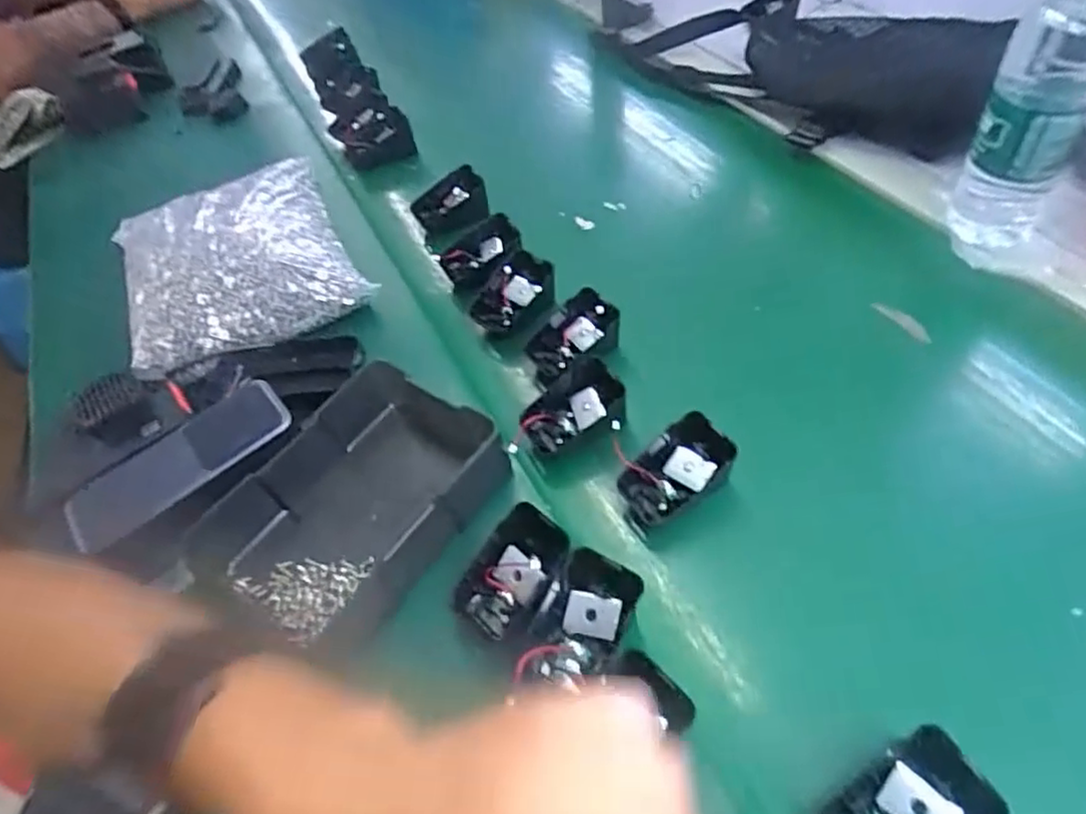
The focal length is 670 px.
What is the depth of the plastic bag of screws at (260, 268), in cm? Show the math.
Edge pixels: (133, 372), (377, 285)
Actual span: about 22.0 cm
Apparent span = sqrt((377 - 133)^2 + (372 - 285)^2) = 259 px
Distance from the camera = focal length * actual span / apparent span = 670 * 22.0 / 259 = 56.9 cm
